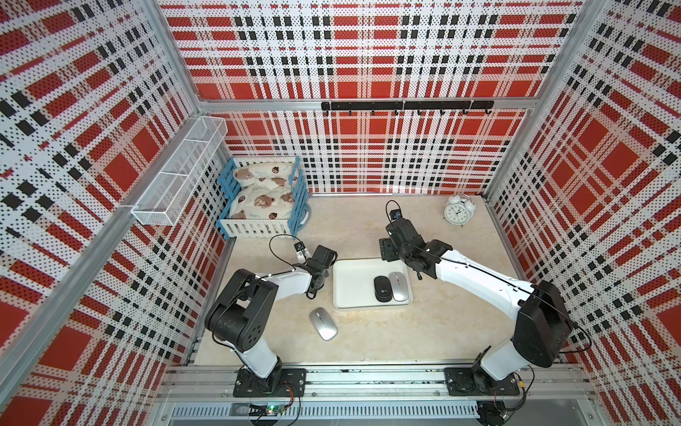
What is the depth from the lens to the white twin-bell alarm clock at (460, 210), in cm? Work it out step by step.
Edges: (454, 225), (465, 194)
Actual size ≈ 13.9 cm
Apparent size = √((465 − 454)² + (225 − 194)²) = 33 px
Focal length ≈ 260 px
Depth = focal length × actual size / apparent size = 260 × 13.9 / 33 = 109.5 cm
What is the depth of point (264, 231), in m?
1.053
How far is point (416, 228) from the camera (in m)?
1.115
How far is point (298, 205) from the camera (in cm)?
111.0
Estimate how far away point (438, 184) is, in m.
1.245
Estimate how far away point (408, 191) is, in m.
1.274
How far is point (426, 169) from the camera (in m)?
1.183
